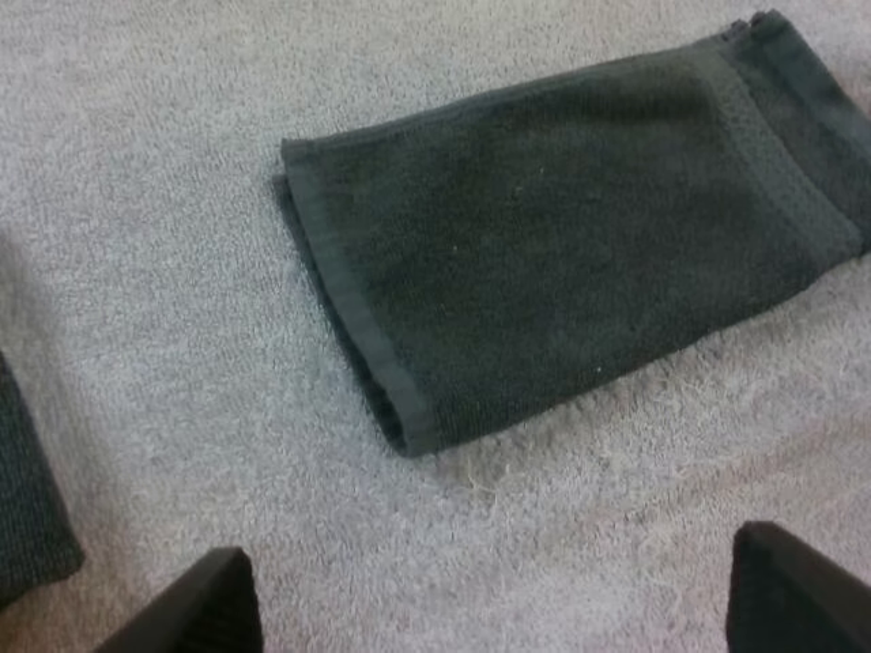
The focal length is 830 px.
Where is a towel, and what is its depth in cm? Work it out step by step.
Position in the image: (572, 244)
Opposite edges: (553, 76), (646, 364)
Size in pixels = sqrt((646 - 553)**2 + (364 - 76)**2) = 303 px
Physical size ~ 13.0 cm
Distance = focal length * physical size / size in pixels = 830 * 13.0 / 303 = 35.6 cm
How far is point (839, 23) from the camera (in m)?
0.418
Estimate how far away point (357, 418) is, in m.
0.288
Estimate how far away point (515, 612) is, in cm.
27.8
